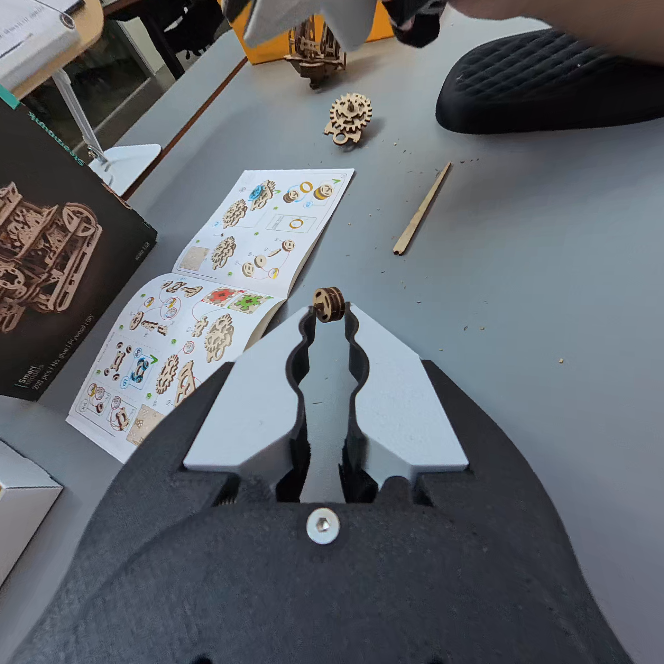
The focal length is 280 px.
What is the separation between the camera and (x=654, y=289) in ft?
0.50

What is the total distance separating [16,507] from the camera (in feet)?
0.57

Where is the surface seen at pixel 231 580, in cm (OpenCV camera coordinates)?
(-1.6, 3.9, 4.4)

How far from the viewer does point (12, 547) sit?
0.18 meters

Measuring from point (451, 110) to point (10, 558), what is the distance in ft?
1.54

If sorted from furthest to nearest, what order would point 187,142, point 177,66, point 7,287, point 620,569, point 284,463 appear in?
point 177,66, point 187,142, point 7,287, point 620,569, point 284,463

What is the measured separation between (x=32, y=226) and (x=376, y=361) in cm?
29.7

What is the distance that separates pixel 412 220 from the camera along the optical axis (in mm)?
219

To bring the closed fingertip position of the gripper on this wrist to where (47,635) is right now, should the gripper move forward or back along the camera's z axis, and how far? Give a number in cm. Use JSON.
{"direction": "back", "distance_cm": 11.1}

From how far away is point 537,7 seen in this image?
186 millimetres

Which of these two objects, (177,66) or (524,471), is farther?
(177,66)

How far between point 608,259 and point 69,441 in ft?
1.29

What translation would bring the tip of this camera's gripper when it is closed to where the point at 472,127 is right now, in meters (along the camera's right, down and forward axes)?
(0.125, -0.166, 0.094)

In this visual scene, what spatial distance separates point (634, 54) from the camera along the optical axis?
0.20 meters

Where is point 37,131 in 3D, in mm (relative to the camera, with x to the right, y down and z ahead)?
(-225, -153, 213)

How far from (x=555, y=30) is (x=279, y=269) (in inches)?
13.24

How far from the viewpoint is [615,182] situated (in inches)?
7.42

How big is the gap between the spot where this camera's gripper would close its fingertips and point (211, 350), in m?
0.10

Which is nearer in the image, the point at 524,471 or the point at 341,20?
the point at 524,471

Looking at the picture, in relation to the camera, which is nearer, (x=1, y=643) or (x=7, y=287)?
(x=1, y=643)

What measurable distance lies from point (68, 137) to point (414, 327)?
16.457ft

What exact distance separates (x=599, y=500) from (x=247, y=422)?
6.06 inches

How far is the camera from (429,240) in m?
0.21

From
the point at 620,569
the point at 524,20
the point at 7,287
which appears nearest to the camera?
the point at 620,569

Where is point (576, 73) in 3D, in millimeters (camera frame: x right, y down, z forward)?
(193, -204, 220)

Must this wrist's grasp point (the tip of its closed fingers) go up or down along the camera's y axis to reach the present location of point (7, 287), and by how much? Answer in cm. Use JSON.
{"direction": "up", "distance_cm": 2.0}

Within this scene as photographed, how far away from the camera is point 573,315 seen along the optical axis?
6.22 inches
